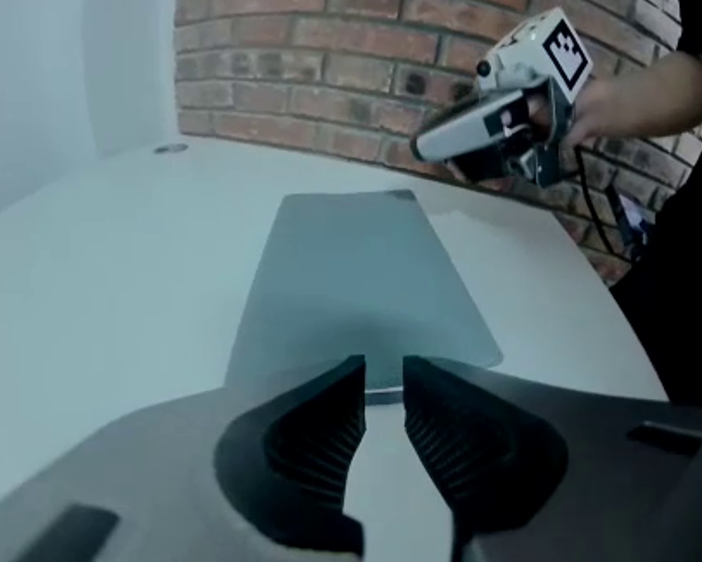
**Distance of the notebook seen at (x=357, y=284) from camera < 400 millimetres? (Y/N)**
Y

**Distance of the spot at pixel (x=144, y=144) from camera < 200 millimetres? (Y/N)**
N

**Distance of the spot at pixel (x=192, y=338) from camera < 390 millimetres? (Y/N)**
Y

**Distance of the spot at pixel (x=438, y=459) from camera < 40 millimetres? (Y/N)**
N

**Distance of the spot at pixel (x=310, y=301) from camera < 400 millimetres? (Y/N)**
Y

**Distance of the spot at pixel (x=372, y=289) from camera < 500 millimetres? (Y/N)**
Y

**Is distance camera to the spot at pixel (x=580, y=185) smaller than 150 millimetres? (Y/N)**
N

**Distance of the spot at pixel (x=201, y=237) from the lens in mm? Roughly is fine.**
approx. 228 millimetres

